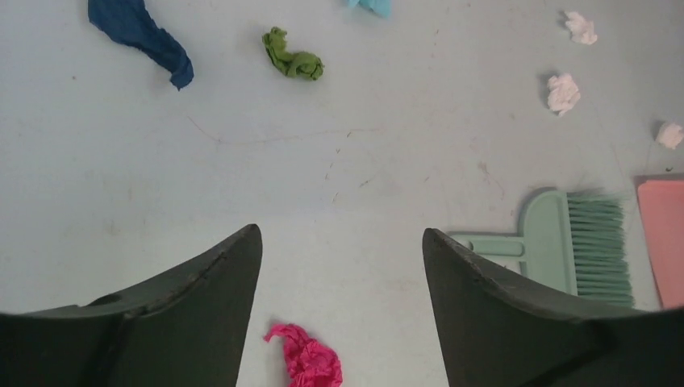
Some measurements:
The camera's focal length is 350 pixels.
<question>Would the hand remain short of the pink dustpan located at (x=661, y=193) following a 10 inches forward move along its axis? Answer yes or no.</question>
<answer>no</answer>
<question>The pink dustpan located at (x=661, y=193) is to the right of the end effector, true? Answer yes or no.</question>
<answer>yes</answer>
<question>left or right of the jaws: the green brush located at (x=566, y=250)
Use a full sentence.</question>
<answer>The green brush located at (x=566, y=250) is positioned to the gripper's right.</answer>
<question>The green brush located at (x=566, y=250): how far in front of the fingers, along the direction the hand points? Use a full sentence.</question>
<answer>Along the tool axis, the green brush located at (x=566, y=250) sits beyond the tool tip by 91 millimetres.</answer>
